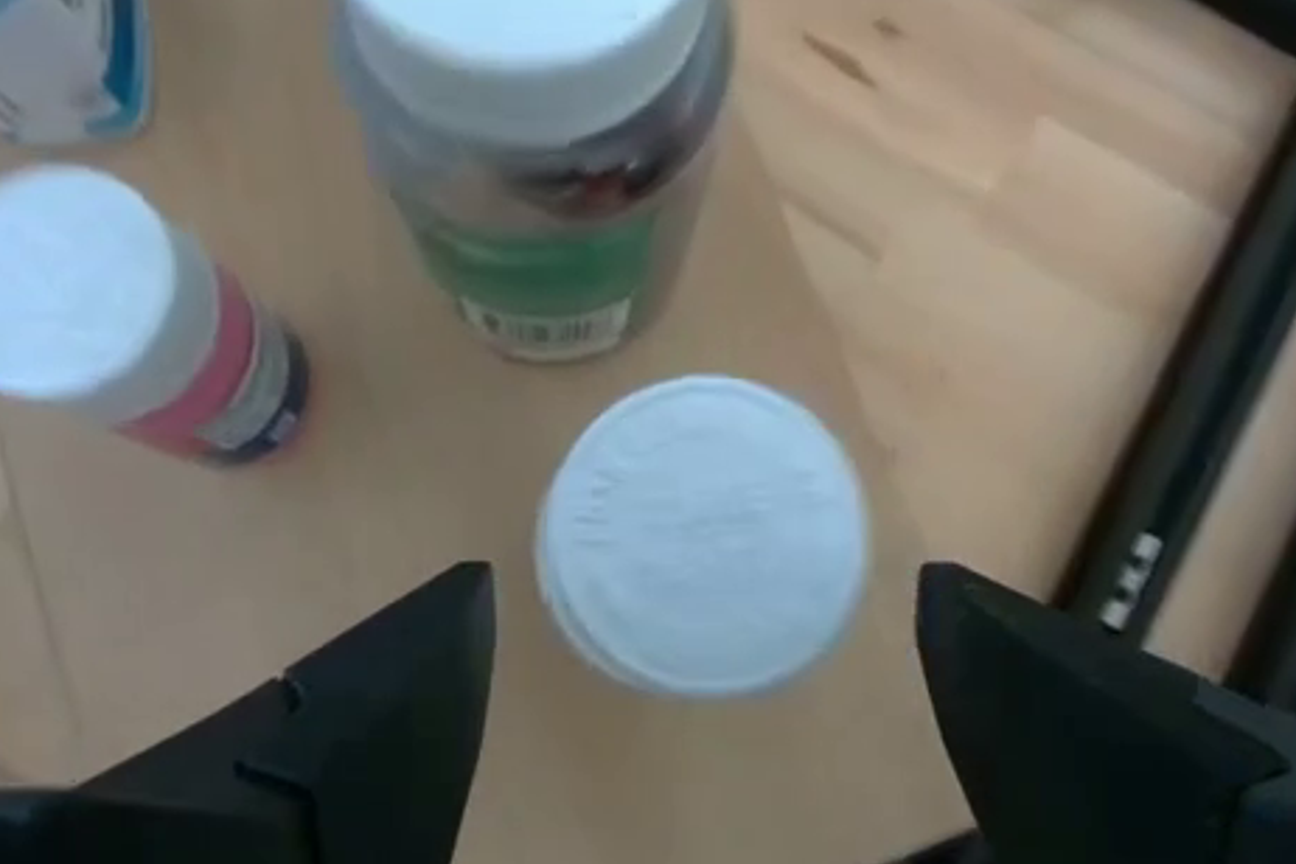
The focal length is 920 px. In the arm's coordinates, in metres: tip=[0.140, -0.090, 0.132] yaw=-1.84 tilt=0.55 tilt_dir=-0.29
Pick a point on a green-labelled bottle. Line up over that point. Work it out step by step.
Green-labelled bottle: at (531, 127)
Going straight down, the gripper lands at: (711, 596)
Offset right in the image ≈ -0.023 m
Offset up in the image ≈ 0.059 m
Image right, in the arm's axes = (cos(yaw), sin(yaw)) = (cos(-1.84), sin(-1.84)) = (-0.266, -0.964)
Image up, in the arm's axes = (-sin(yaw), cos(yaw)) = (0.964, -0.266)
Move = offset right · image right + offset up · image up = -0.023 · (-0.266, -0.964) + 0.059 · (0.964, -0.266) = (0.063, 0.006) m
Target = tip + move = (0.140, -0.090) + (0.063, 0.006) = (0.203, -0.084) m
Length of the move = √(0.063² + 0.006²) = 0.063 m
Lined up already (within 0.02 m)? 0.063 ≥ 0.02, so no
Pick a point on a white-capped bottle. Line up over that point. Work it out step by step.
White-capped bottle: at (699, 531)
Going straight down, the gripper lands at: (711, 596)
Offset right in the image ≈ -0.001 m
Offset up in the image ≈ 0.008 m
Image right, in the arm's axes = (cos(yaw), sin(yaw)) = (cos(-1.84), sin(-1.84)) = (-0.266, -0.964)
Image up, in the arm's axes = (-sin(yaw), cos(yaw)) = (0.964, -0.266)
Move = offset right · image right + offset up · image up = -0.001 · (-0.266, -0.964) + 0.008 · (0.964, -0.266) = (0.008, -0.001) m
Target = tip + move = (0.140, -0.090) + (0.008, -0.001) = (0.148, -0.091) m
Length of the move = √(0.008² + (-0.001)²) = 0.008 m
Lined up already (within 0.02 m)? 0.008 < 0.02, so yes
